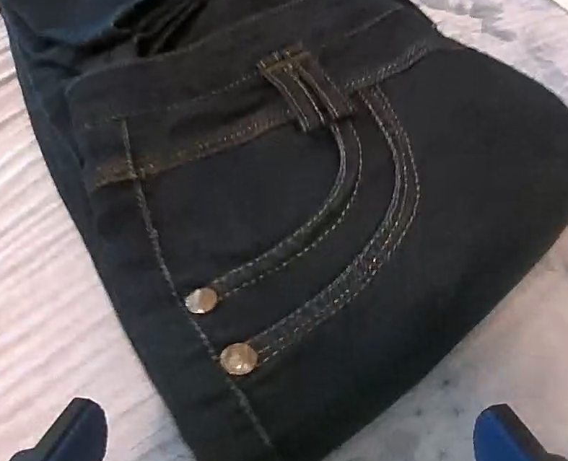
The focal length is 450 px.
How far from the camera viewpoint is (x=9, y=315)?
160mm

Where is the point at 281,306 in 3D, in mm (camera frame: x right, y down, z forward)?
(-1, 24, 137)

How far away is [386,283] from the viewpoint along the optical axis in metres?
0.141

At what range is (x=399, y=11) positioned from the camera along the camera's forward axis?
20.0cm

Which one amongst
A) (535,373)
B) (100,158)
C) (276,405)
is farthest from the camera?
(100,158)

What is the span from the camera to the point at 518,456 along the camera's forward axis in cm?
7.7

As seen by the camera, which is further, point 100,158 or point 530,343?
point 100,158

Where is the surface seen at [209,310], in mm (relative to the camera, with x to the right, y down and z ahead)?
(-23, 25, 138)

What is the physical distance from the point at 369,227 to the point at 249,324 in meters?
0.052

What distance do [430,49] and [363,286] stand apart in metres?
0.121

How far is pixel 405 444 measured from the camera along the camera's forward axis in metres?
0.131

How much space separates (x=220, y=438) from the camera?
0.117 meters

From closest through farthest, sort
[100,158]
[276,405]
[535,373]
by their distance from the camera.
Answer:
[276,405]
[535,373]
[100,158]

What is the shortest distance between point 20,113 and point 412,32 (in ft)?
0.744

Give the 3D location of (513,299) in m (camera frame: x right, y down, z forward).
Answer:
(0.091, 0.026, 0.159)

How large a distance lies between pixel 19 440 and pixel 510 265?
7.66 inches

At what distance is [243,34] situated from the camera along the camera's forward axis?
0.200 metres

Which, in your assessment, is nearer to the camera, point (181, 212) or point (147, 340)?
point (147, 340)

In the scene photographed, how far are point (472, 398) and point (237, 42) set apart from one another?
0.182 metres

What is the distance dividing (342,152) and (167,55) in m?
0.100

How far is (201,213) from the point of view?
15.9cm

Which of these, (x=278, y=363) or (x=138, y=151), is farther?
(x=138, y=151)

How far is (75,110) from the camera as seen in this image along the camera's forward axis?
0.187m
